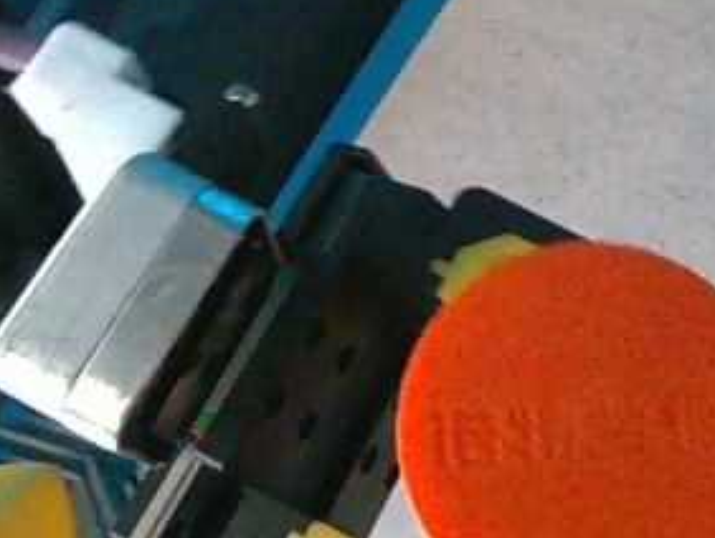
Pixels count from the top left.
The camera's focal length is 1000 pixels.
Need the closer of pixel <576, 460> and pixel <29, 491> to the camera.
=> pixel <29, 491>
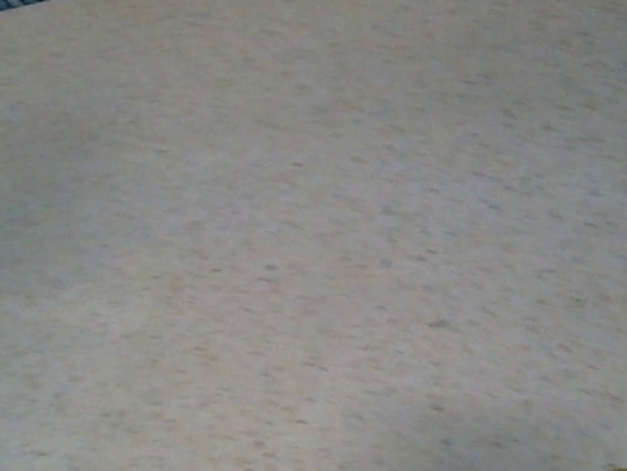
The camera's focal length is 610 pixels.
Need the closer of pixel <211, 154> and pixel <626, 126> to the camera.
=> pixel <626, 126>
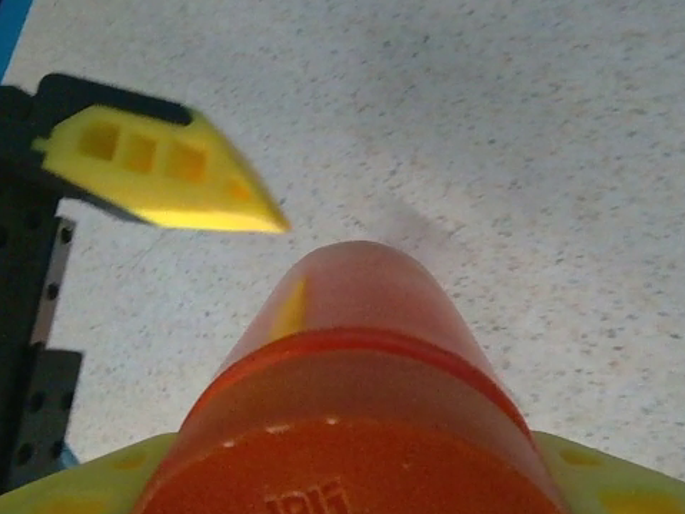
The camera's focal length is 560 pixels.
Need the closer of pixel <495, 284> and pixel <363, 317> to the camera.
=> pixel <363, 317>
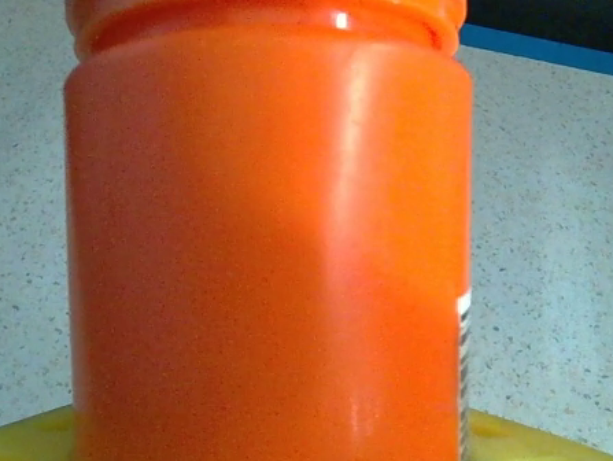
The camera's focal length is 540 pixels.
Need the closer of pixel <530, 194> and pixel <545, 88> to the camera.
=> pixel <530, 194>
